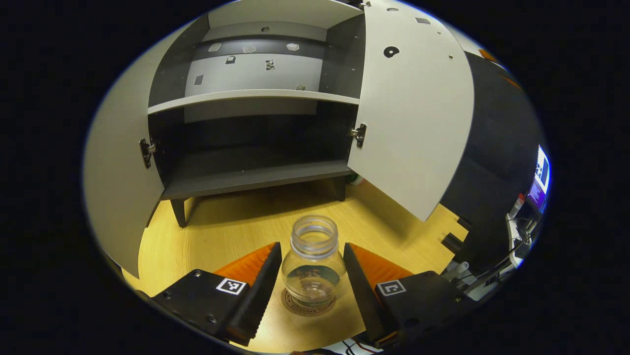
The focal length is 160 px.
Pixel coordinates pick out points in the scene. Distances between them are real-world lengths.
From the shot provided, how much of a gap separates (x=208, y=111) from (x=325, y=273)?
542 mm

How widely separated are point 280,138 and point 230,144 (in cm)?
17.6

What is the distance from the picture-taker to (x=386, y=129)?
25.4 centimetres

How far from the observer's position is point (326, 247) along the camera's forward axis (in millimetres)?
111

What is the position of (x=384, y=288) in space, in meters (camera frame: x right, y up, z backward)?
(0.040, -0.069, -0.062)

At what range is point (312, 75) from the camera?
17.83 inches

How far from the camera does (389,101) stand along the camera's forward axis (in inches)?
9.09

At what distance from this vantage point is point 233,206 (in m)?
0.37

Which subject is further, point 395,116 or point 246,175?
point 246,175

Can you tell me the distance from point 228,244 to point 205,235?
6.4cm

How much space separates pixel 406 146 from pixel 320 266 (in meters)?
0.23

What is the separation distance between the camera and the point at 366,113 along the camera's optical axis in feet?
0.94

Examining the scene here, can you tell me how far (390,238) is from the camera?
0.31 m

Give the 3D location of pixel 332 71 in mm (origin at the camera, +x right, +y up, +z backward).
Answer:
(62, 399, -395)

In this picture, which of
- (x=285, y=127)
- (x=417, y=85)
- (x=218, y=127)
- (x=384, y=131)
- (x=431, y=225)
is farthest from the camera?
(x=285, y=127)

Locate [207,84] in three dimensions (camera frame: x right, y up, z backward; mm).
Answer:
(-346, 354, -332)

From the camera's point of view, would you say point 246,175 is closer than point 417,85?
No

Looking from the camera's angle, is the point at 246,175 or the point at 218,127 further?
the point at 218,127

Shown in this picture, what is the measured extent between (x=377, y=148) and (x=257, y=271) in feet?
0.95

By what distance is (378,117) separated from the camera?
26.4 centimetres

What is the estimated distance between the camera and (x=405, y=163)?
0.23 m

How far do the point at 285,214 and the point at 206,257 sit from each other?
21.8cm

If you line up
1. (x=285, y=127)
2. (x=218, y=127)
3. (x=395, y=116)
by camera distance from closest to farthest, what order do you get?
1. (x=395, y=116)
2. (x=218, y=127)
3. (x=285, y=127)
